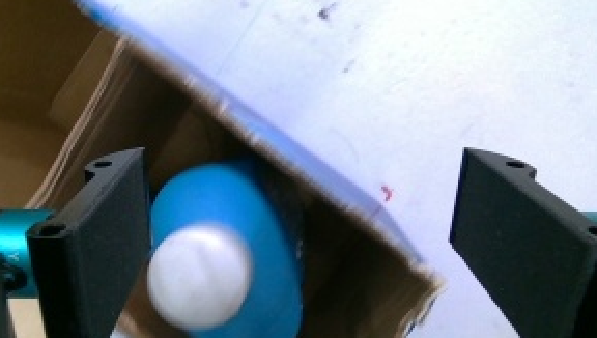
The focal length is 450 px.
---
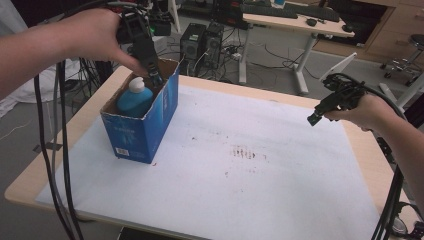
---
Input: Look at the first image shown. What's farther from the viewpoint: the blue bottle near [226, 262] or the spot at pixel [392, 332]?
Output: spot at pixel [392, 332]
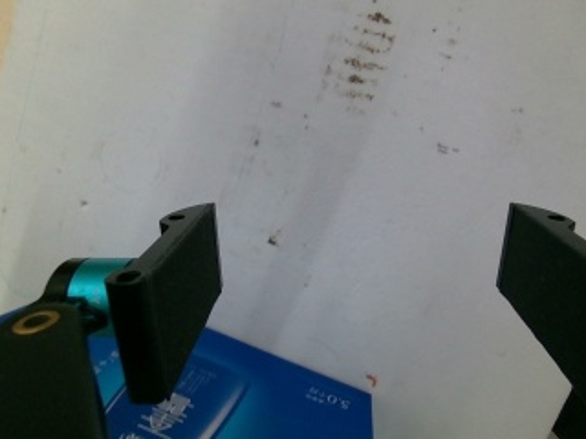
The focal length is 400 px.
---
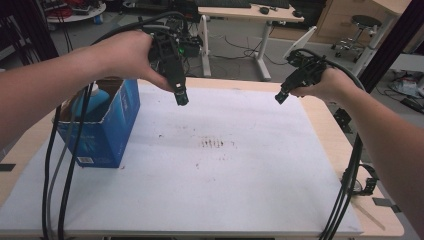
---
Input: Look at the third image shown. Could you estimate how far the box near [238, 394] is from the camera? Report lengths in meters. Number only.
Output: 0.266
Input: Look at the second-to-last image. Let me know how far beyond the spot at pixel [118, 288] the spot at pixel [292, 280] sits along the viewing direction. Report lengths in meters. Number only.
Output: 0.241
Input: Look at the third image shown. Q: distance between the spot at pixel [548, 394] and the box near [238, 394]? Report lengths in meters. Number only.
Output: 0.235
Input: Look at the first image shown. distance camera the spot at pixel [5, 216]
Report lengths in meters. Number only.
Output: 0.075
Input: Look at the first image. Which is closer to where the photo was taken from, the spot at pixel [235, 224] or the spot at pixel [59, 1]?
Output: spot at pixel [235, 224]
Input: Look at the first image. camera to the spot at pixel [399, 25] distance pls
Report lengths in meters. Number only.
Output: 0.323
